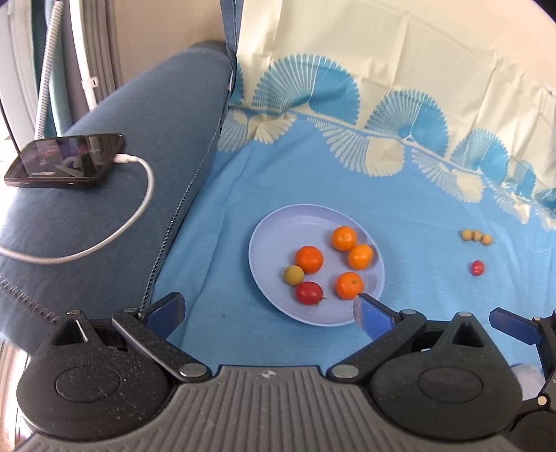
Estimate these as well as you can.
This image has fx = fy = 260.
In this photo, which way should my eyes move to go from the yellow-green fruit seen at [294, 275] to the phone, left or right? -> left
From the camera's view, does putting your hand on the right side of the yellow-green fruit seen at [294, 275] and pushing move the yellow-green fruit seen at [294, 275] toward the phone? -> yes
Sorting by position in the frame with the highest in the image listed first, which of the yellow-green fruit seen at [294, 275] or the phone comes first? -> the phone
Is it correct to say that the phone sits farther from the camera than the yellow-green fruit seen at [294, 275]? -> no
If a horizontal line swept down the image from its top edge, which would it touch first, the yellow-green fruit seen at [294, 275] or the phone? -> the phone
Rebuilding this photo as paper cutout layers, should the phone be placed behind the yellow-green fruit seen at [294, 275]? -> no
